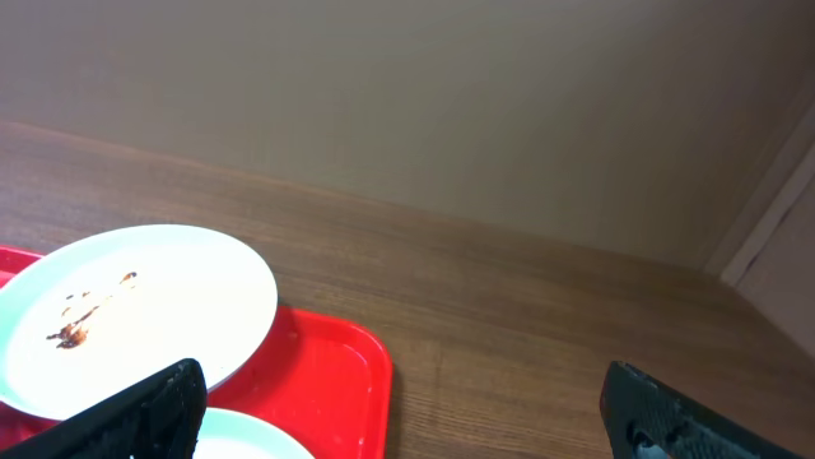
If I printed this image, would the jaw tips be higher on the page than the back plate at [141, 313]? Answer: no
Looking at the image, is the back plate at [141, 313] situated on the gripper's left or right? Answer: left
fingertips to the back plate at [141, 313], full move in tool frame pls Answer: 20.2 cm to the left / 11.9 cm down / 18.6 cm forward
